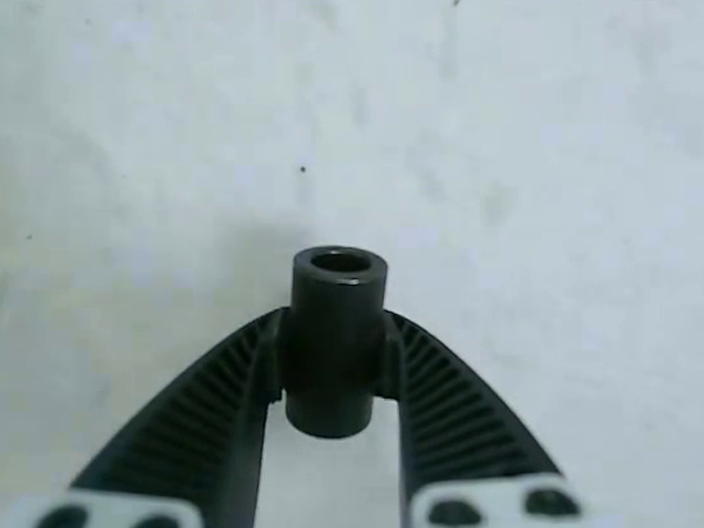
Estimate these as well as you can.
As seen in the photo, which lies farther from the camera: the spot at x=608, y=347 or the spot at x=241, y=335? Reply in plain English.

The spot at x=608, y=347 is farther.

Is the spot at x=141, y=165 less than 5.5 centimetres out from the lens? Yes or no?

no

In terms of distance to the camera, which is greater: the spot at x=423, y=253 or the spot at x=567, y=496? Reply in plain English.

The spot at x=423, y=253 is the farther one.

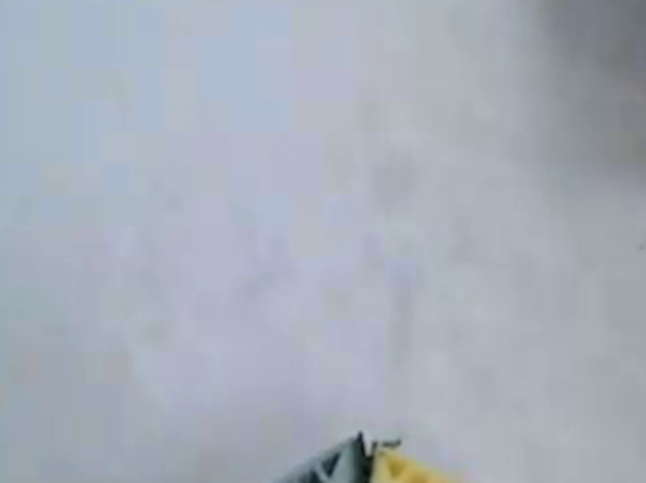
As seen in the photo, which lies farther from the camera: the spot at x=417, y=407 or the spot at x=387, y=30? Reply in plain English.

The spot at x=387, y=30 is farther.

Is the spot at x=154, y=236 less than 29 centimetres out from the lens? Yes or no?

yes

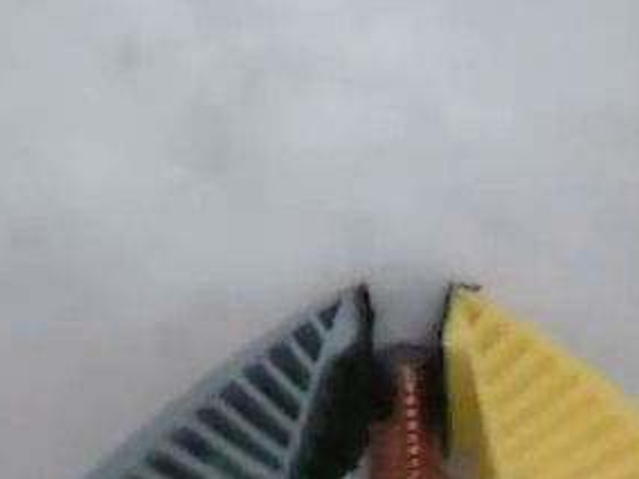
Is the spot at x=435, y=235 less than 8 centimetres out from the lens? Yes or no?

no

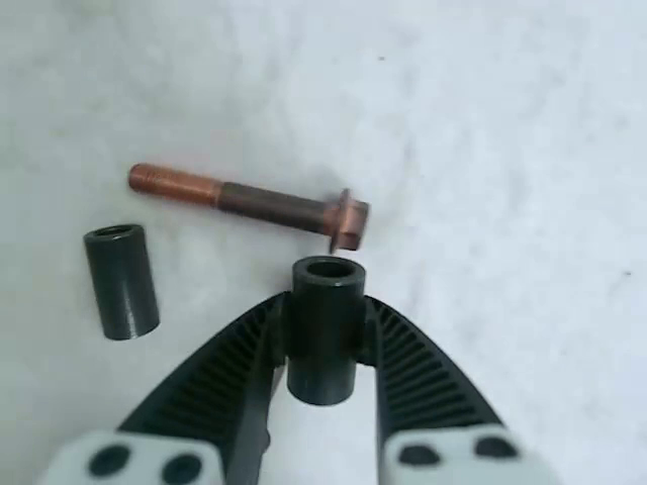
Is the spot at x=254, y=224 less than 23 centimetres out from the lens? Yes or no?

yes

